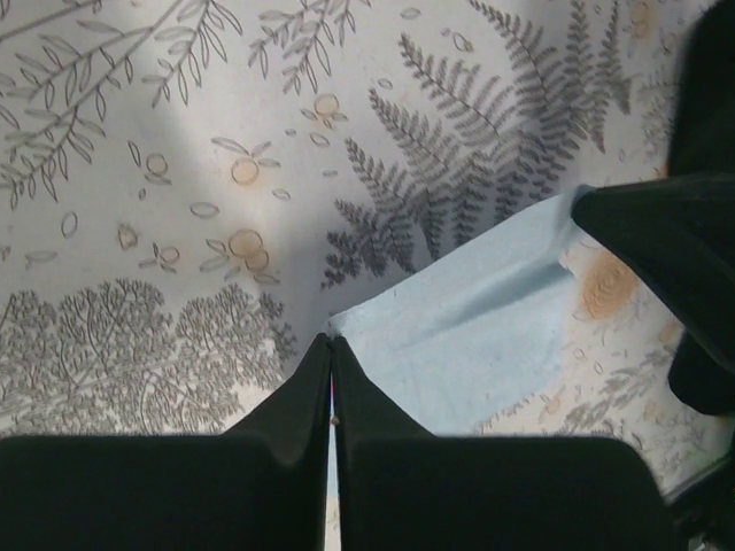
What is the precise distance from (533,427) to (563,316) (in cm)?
7.1

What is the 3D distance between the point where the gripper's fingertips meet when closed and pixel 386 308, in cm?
4.8

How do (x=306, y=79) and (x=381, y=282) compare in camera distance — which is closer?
(x=306, y=79)

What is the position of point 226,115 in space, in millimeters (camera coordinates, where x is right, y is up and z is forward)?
(-42, 48, 146)

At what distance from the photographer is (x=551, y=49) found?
19.1 centimetres

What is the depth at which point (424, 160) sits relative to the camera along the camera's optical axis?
183 millimetres

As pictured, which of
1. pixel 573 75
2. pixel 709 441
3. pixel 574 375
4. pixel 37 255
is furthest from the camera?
pixel 709 441

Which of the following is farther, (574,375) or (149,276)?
(574,375)

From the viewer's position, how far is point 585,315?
0.865ft

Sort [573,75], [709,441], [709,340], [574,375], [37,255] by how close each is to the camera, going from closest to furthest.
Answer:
1. [37,255]
2. [709,340]
3. [573,75]
4. [574,375]
5. [709,441]

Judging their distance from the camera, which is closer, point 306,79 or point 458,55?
point 306,79

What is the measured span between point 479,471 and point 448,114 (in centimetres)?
16.6

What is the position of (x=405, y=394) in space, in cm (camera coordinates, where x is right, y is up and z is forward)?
(1.7, -5.4, 22.6)

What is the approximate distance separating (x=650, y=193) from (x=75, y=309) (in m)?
0.20

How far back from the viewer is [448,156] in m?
0.19

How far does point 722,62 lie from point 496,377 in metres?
0.17

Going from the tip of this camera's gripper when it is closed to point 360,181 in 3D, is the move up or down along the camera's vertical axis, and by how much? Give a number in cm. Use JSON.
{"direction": "up", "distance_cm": 5.3}

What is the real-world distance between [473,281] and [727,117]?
14.8 cm

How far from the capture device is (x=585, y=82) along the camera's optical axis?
0.671 ft

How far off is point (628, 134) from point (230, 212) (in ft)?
0.59

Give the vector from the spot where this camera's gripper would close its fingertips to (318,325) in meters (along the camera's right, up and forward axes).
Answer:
(-0.008, 0.001, 0.041)

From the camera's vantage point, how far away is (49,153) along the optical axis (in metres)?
0.13

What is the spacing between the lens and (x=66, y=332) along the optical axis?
0.483ft

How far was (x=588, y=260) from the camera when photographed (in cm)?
24.8

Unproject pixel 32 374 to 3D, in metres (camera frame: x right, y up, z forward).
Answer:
(-0.105, -0.031, 0.147)

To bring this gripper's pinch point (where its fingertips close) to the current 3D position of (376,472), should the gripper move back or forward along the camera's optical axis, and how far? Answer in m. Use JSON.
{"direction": "back", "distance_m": 0.113}

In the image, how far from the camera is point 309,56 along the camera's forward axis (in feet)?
0.49
